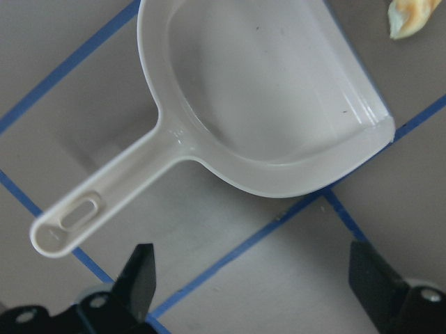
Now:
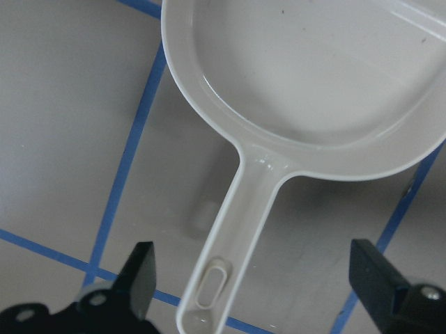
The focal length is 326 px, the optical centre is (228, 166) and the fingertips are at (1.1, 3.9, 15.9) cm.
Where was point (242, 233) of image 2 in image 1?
[129, 185]
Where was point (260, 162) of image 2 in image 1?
[173, 134]
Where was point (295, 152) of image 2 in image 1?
[208, 144]
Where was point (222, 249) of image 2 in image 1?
[104, 188]
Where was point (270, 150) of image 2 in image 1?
[186, 129]
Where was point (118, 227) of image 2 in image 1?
[21, 127]
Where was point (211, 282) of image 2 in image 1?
[80, 210]
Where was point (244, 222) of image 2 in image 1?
[136, 177]
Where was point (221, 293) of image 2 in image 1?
[85, 223]
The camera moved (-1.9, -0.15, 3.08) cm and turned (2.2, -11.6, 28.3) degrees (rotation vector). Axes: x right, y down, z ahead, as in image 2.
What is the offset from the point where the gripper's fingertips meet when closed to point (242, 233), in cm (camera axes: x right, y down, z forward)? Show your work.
Same point in image 1: (129, 185)
Lens distortion: small
Without the rotation = (129, 185) rotated by (-2.2, 11.6, -28.3) degrees = (218, 224)
Parallax in x = 218 − 242 = -24 px
Pixels from centre = 218 − 228 = -10 px
Depth = (focal length × move right − pixels from centre × move ahead) / parallax = (326 × (-1.9) − (-10) × 3.08) / (-24) = (-619.4 − (-30.8)) / (-24) = -588.6 / (-24) = 24.5 cm
Right of the camera = (x − centre x) × depth / focal length = (242 − 228) × 24.5 / 326 = 1.1 cm
Down from the camera = (y − centre y) × depth / focal length = (233 − 166) × 24.5 / 326 = 5.0 cm
Offset = (right, down, depth) − fingertips = (1.1, 5.0, 24.5) − (1.1, 3.9, 15.9) = (0.0, 1.1, 8.6) cm
Is that point where the fingertips would close? no
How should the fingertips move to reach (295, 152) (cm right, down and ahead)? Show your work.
Same point in image 1: (208, 144)
Lens distortion: small
Without the rotation = (208, 144) rotated by (-2.2, 11.6, -28.3) degrees = (267, 152)
Parallax in x = 267 − 295 = -28 px
Pixels from centre = 267 − 228 = 39 px
Depth = (focal length × move right − pixels from centre × move ahead) / parallax = (326 × (-1.9) − 39 × 3.08) / (-28) = (-619.4 − 120.12) / (-28) = -739.52 / (-28) = 26.4 cm
Right of the camera = (x − centre x) × depth / focal length = (295 − 228) × 26.4 / 326 = 5.4 cm
Down from the camera = (y − centre y) × depth / focal length = (152 − 166) × 26.4 / 326 = -1.1 cm
Offset = (right, down, depth) − fingertips = (5.4, -1.1, 26.4) − (1.1, 3.9, 15.9) = (4.3, -5.0, 10.5) cm
Is that point where the fingertips would close? no
